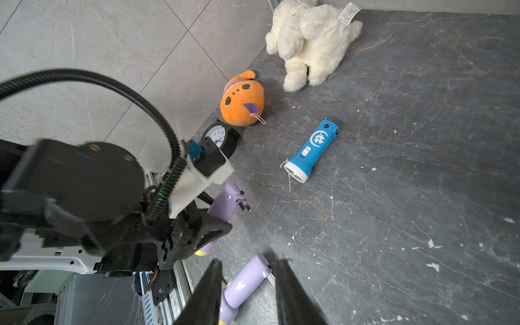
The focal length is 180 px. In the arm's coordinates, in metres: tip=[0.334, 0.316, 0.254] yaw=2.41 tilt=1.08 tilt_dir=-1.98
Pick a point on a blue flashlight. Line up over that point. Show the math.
Blue flashlight: at (312, 152)
Going straight down, the gripper lands at: (330, 273)
Error right in the image ≈ 0.010 m (as if seen from straight overhead; perspective puts the point's pixel left of the landing spot)
Error up in the image ≈ 0.177 m
Image right, in the arm's axes = (cos(yaw), sin(yaw)) = (cos(2.41), sin(2.41)) = (-0.744, 0.668)
Image up, in the arm's axes = (-sin(yaw), cos(yaw)) = (-0.668, -0.744)
Move = error right × image right + error up × image up = 0.010 × (-0.744, 0.668) + 0.177 × (-0.668, -0.744) = (-0.126, -0.125) m
Goal = tip + move = (0.334, 0.316) + (-0.126, -0.125) = (0.208, 0.191) m
Distance to move = √((-0.126)² + (-0.125)²) = 0.177 m
Lined up to begin with (within 0.02 m)? 0.177 ≥ 0.02, so no
